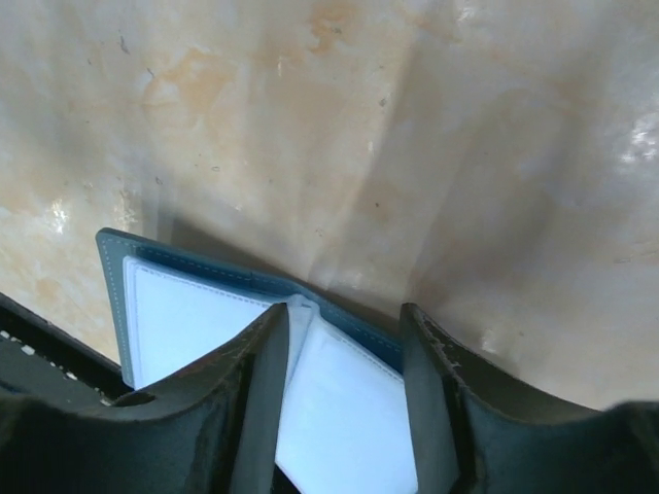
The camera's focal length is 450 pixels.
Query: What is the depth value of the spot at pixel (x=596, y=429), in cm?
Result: 3.4 cm
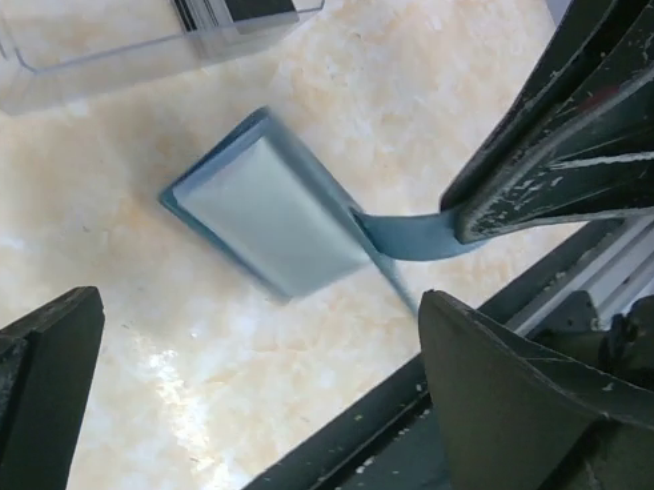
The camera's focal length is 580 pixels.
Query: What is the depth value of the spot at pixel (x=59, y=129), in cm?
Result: 30.4 cm
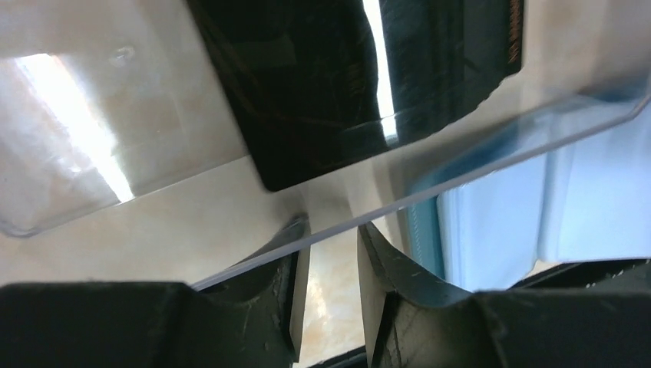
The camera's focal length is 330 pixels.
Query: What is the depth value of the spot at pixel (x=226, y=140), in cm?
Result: 12.3 cm
